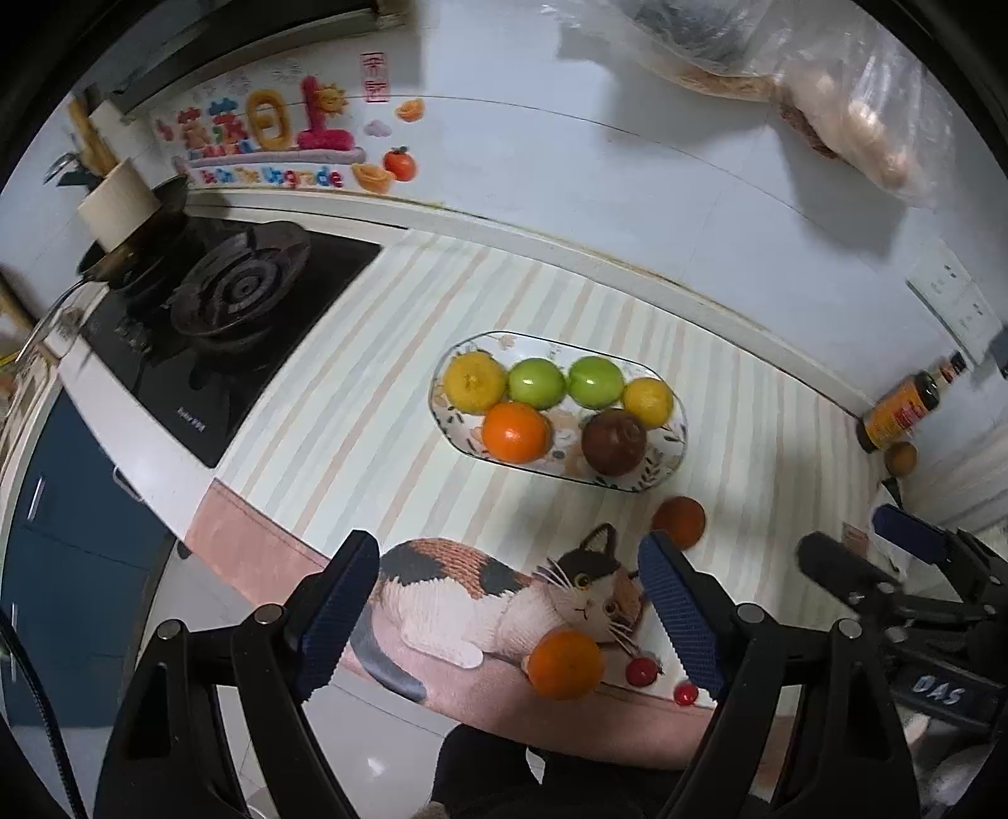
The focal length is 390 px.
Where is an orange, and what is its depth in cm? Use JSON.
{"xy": [516, 433], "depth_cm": 34.5}
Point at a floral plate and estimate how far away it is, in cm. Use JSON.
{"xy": [509, 348], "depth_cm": 43.6}
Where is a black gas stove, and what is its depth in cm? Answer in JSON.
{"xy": [208, 317], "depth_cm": 42.9}
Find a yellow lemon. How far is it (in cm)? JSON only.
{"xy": [646, 396], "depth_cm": 37.3}
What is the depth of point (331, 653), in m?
0.074
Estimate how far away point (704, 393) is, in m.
0.452
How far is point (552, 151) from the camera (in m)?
0.378
